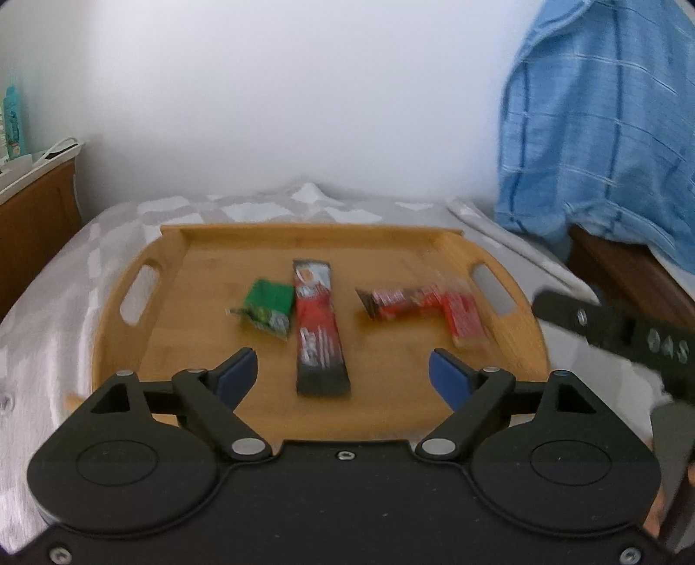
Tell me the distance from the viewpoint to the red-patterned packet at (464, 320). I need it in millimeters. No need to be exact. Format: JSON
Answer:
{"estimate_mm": 264}
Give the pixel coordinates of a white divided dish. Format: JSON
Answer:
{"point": null}
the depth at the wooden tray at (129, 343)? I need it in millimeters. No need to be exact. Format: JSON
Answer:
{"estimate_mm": 212}
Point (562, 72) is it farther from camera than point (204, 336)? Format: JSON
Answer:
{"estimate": true}
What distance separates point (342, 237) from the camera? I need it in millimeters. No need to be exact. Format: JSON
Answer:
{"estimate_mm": 382}
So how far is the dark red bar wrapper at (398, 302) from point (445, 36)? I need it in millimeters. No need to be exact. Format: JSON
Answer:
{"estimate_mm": 472}
